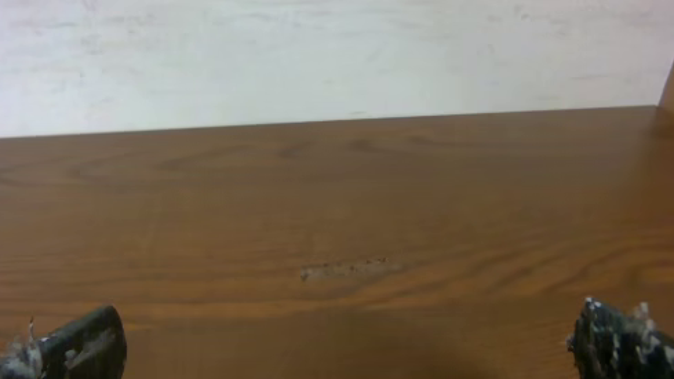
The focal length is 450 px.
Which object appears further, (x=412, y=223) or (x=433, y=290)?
(x=412, y=223)

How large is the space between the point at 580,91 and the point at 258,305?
21.00 inches

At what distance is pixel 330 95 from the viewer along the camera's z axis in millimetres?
580

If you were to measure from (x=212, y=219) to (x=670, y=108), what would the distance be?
630mm

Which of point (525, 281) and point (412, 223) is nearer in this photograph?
point (525, 281)

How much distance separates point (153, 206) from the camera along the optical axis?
0.436 m

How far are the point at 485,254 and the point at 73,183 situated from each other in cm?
42.1

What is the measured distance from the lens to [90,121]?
57.0 cm

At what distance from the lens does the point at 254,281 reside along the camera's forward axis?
0.346 m

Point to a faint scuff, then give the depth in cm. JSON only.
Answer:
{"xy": [345, 272], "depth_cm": 35.3}

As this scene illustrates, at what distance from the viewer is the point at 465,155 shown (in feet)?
1.690

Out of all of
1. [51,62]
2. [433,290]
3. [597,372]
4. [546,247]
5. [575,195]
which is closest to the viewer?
[597,372]

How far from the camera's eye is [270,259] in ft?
1.207

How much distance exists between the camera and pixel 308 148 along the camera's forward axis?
535mm

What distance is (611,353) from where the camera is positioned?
81 millimetres

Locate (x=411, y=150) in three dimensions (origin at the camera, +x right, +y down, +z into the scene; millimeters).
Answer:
(88, -45, 527)

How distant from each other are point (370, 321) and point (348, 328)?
0.017 meters

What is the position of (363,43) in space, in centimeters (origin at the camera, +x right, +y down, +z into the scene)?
(3.2, -17.9, 54.9)
